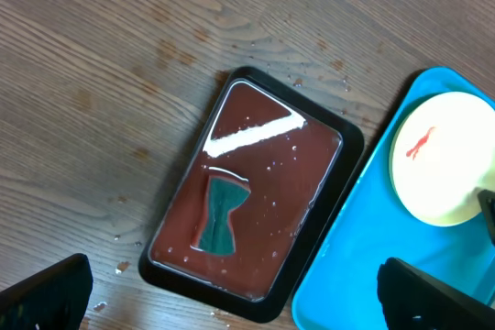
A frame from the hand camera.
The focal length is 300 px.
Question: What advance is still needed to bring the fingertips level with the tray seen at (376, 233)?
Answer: roughly 267 millimeters

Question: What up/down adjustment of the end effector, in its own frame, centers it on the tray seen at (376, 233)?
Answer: down by 200 millimeters

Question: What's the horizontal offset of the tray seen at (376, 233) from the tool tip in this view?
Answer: right by 200 millimeters

